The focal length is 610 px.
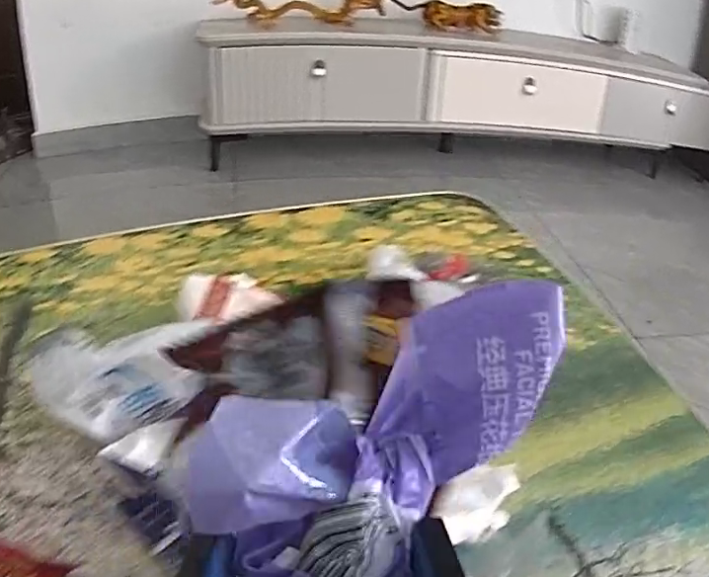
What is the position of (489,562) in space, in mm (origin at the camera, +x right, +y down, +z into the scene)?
(59, 114, 233)

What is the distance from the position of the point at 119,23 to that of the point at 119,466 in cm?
183.5

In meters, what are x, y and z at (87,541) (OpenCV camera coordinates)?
(-0.117, 0.108, 0.229)

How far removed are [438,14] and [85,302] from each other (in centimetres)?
165.9

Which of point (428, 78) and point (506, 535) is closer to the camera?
point (506, 535)

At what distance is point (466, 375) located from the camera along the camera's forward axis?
134 millimetres

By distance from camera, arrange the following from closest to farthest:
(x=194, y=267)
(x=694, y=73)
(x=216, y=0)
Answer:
(x=194, y=267), (x=216, y=0), (x=694, y=73)

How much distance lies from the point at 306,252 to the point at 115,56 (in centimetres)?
166.0

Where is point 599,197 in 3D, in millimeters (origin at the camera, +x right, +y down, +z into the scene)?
(767, -303, 1787)

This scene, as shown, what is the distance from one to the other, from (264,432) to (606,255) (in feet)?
4.97

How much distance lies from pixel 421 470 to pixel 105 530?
0.18 meters

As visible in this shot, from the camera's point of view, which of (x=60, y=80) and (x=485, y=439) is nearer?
(x=485, y=439)

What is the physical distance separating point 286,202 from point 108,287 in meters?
1.20

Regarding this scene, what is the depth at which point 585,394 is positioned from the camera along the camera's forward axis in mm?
325

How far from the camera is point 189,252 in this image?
43.8 cm

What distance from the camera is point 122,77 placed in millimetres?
1790

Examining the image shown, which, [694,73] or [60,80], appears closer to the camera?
[60,80]

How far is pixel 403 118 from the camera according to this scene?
1745mm

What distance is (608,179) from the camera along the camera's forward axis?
1.92 m

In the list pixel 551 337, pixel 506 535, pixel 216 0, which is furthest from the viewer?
pixel 216 0

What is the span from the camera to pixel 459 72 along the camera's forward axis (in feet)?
5.53

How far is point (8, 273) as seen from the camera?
0.41 metres

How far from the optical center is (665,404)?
32.0cm
